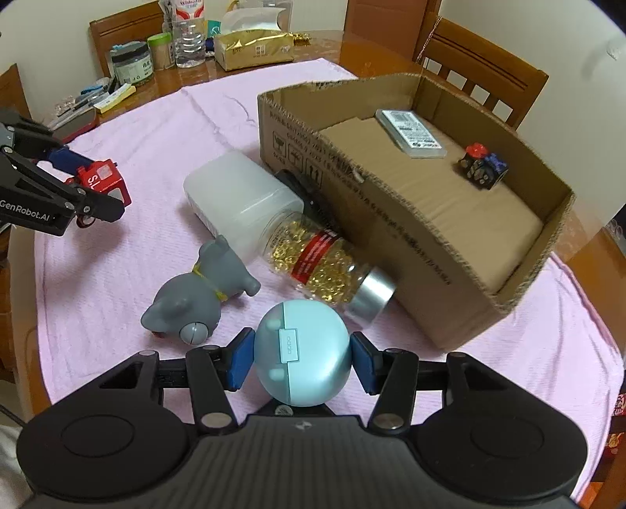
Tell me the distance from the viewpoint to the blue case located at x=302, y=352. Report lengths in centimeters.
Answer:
12.2 cm.
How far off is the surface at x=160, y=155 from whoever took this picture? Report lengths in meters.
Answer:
0.289 m.
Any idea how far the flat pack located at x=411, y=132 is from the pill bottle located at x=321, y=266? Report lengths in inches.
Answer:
8.9 in.
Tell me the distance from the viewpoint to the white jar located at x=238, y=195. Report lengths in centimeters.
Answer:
20.6 cm.
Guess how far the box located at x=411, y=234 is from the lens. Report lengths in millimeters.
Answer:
163 mm.
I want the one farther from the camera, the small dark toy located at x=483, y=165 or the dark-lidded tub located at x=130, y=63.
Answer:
The dark-lidded tub.
